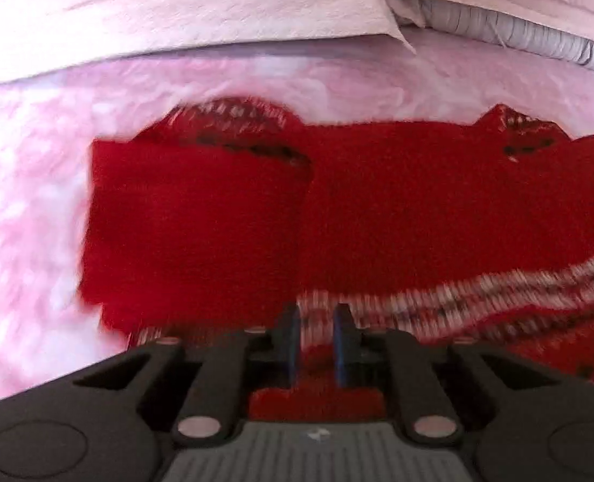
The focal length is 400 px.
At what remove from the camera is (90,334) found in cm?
21.4

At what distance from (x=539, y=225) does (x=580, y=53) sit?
0.431 meters

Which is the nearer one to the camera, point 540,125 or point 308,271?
point 308,271

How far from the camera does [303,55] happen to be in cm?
40.5

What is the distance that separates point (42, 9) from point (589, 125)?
644mm

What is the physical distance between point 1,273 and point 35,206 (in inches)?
2.53

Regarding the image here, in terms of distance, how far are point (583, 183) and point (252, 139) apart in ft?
0.923

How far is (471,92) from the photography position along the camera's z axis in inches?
15.37

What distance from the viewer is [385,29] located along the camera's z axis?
36.3 cm

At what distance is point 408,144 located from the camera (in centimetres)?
30.1

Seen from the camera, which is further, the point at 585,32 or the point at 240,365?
the point at 585,32

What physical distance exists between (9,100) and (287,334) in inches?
17.69

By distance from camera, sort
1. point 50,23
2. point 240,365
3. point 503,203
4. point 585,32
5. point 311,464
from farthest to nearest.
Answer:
point 585,32 > point 50,23 > point 503,203 > point 240,365 > point 311,464

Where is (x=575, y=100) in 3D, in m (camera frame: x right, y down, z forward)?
(0.367, -0.181, 0.416)

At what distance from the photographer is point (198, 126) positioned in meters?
0.295

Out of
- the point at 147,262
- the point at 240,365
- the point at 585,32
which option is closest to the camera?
the point at 240,365

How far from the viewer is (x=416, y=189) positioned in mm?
270

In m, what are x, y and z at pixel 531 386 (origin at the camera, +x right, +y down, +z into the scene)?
(0.049, 0.032, 0.071)

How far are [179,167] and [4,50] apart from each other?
11.70 inches

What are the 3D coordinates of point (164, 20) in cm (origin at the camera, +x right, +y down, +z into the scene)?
(-13.6, -21.7, 34.4)

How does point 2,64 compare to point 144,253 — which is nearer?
point 144,253

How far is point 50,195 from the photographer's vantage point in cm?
27.7

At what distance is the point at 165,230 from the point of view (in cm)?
23.6
